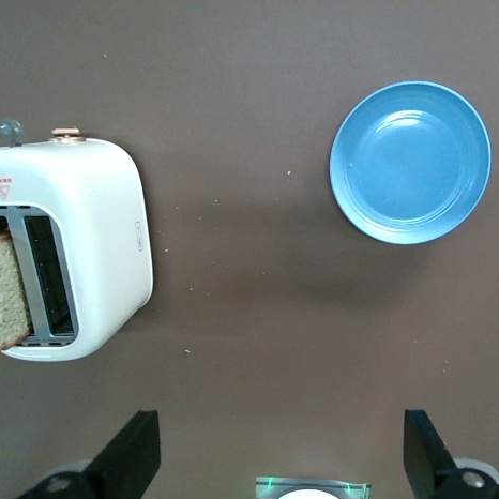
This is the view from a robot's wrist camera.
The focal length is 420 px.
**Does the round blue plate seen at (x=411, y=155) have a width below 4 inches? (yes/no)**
No

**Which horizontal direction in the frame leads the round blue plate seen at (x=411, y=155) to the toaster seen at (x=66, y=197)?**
Left

